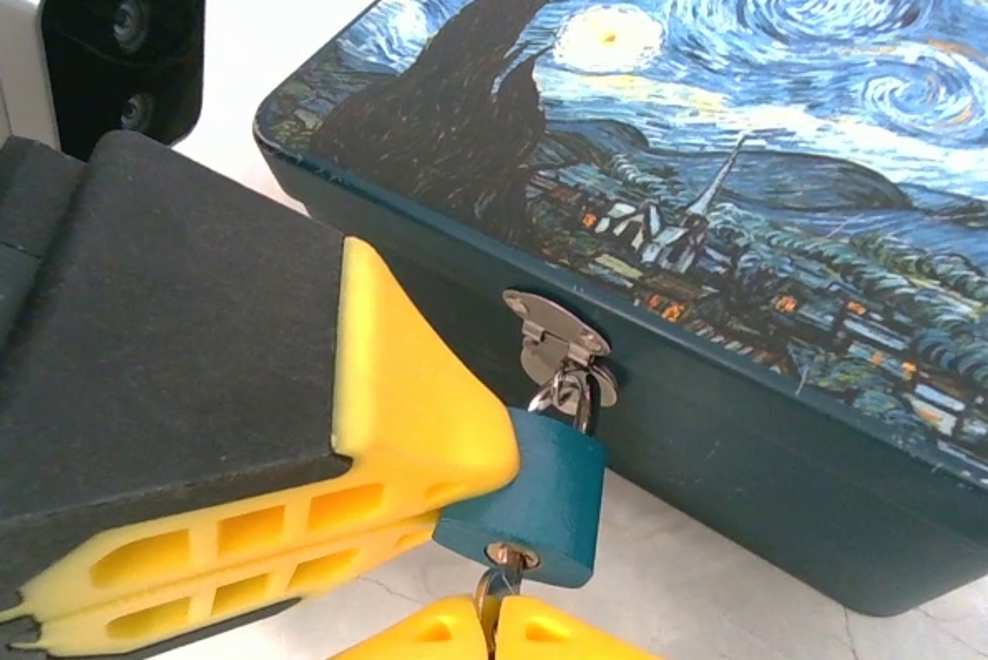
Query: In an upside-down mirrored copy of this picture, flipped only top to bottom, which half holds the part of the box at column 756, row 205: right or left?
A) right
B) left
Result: A
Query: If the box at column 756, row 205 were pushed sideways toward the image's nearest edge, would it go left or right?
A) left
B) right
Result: B
